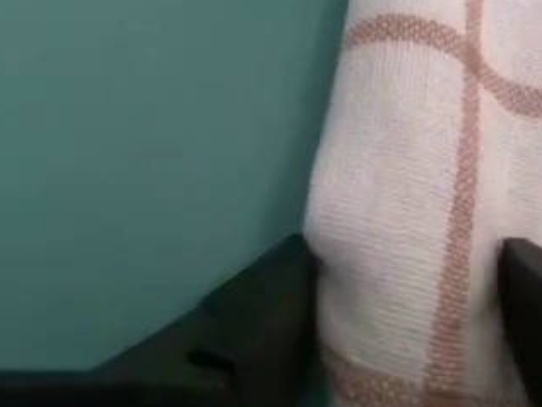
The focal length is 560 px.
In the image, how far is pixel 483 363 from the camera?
0.289ft

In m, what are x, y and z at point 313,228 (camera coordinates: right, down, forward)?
(0.007, 0.004, 0.090)

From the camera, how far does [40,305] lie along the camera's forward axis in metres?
0.097

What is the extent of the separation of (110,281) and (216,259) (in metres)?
0.018

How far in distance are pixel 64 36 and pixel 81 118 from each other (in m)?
0.016

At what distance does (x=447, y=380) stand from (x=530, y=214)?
0.110 feet

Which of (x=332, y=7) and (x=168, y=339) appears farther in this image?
(x=332, y=7)

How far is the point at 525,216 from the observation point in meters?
0.096

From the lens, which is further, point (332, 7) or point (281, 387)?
point (332, 7)

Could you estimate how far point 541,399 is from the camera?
0.083 m

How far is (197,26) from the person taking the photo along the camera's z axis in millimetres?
109

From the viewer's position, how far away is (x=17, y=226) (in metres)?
0.099

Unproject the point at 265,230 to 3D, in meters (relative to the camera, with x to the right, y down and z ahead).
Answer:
(-0.001, 0.005, 0.105)

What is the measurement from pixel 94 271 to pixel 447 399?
0.061 metres

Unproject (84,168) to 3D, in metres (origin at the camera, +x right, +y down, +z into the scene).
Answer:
(-0.032, -0.006, 0.101)

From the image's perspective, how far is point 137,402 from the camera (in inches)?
1.65

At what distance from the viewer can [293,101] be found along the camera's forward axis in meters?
0.110

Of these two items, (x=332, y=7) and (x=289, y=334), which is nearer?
(x=289, y=334)

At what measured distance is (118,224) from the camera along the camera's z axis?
0.101m

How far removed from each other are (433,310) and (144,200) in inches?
2.08

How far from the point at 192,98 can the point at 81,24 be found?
0.077 ft
